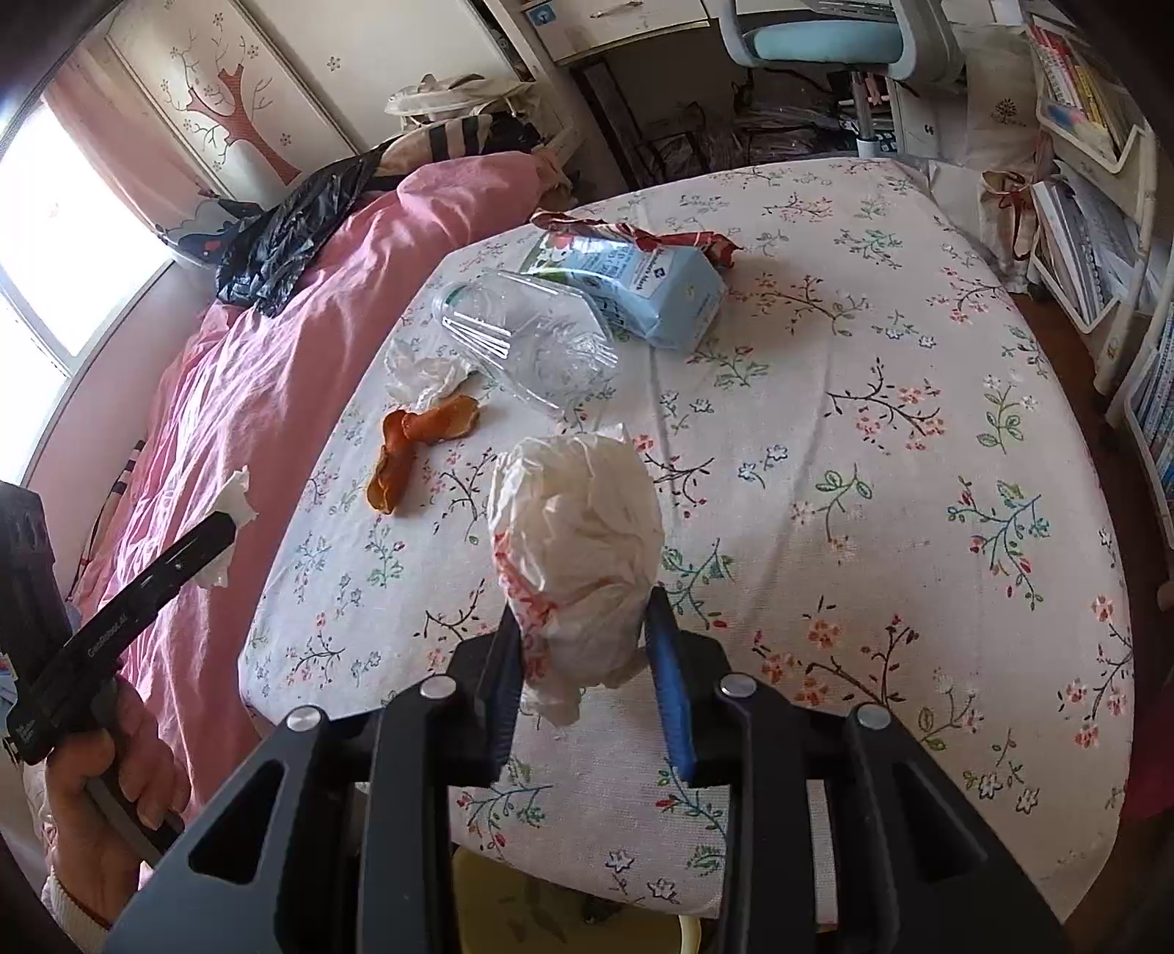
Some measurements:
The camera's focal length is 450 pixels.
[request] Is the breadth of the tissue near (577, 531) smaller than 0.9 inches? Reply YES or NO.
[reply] NO.
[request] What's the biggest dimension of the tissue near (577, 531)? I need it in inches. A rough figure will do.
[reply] 3 inches.
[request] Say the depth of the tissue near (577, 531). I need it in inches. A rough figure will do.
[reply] 4 inches.
